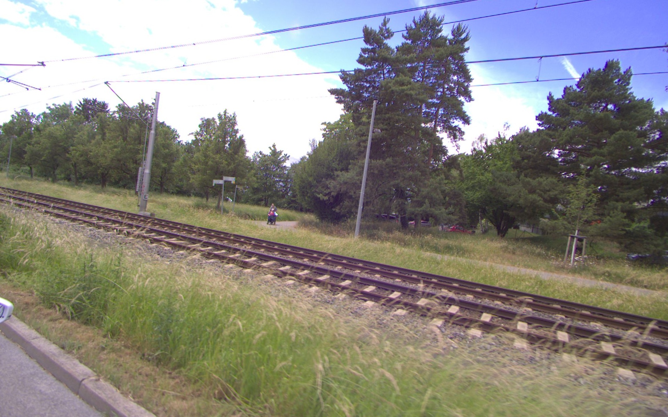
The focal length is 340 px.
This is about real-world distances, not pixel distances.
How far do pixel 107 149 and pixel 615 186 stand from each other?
1745 inches

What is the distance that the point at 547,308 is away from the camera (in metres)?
8.13

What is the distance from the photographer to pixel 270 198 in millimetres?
64324

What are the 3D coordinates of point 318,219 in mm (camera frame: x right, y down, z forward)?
(-1410, 138, 27847)

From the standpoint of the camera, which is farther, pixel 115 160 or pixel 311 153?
pixel 115 160

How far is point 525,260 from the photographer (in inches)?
778

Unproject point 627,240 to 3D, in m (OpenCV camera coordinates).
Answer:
(17.22, 1.32, 20.28)

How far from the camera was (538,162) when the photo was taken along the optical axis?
27.0 metres

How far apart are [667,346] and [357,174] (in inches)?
752

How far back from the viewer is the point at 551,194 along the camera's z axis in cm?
2259

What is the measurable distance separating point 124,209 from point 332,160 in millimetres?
15369

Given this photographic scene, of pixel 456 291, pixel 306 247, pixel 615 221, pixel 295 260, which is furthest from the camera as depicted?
pixel 615 221

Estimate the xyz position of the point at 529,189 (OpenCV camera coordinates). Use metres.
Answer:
(13.56, -1.89, 24.01)

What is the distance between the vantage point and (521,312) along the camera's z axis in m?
7.44

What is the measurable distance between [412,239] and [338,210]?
575 cm

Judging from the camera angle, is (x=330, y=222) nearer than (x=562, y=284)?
No

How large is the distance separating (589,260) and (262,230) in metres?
16.8

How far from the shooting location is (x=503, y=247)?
2252 cm

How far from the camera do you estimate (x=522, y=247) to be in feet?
76.0

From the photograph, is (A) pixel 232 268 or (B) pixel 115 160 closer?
(A) pixel 232 268

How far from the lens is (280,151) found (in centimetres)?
6579

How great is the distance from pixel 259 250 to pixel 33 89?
52.5 feet

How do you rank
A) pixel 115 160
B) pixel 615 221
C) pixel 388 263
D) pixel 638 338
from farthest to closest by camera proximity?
1. pixel 115 160
2. pixel 615 221
3. pixel 388 263
4. pixel 638 338
